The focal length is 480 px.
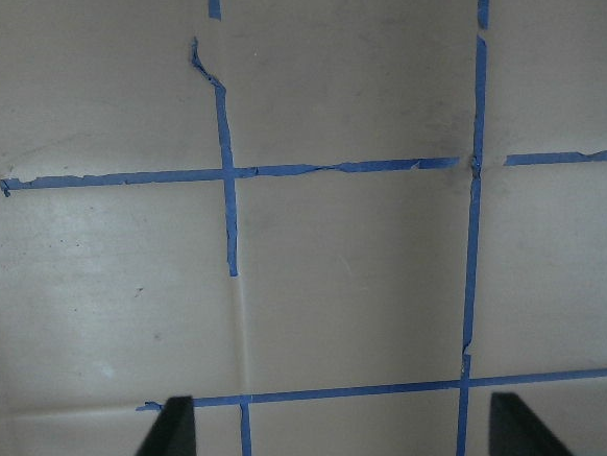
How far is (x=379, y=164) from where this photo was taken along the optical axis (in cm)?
45.7

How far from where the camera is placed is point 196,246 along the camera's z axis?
1.527 feet

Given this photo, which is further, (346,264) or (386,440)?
(386,440)

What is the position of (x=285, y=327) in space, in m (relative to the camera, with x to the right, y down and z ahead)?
(-0.019, 0.101, 0.491)

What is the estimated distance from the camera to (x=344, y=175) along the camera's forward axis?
457 mm

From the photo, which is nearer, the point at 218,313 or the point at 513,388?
the point at 218,313

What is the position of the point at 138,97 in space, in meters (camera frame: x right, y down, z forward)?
(-0.147, -0.116, 0.429)

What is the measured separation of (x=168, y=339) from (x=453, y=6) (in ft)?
1.360

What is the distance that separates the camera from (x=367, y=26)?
426mm

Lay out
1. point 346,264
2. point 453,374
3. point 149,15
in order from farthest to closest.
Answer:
point 453,374 → point 346,264 → point 149,15

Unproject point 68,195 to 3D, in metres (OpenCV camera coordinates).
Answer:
(-0.217, -0.030, 0.447)

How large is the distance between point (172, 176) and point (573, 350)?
1.496 feet

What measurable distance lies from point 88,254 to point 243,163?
17.2 cm

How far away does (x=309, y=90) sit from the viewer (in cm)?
43.6

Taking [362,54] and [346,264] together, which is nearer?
[362,54]

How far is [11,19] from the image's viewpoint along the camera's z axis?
1.339ft

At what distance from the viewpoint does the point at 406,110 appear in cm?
44.6

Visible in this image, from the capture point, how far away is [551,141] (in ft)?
1.513

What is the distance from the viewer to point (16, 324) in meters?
0.474

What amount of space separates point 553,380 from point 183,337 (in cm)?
40.2

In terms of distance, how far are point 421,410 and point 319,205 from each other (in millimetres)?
257

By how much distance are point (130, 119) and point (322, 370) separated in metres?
0.312

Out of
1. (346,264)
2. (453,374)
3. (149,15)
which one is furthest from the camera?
(453,374)
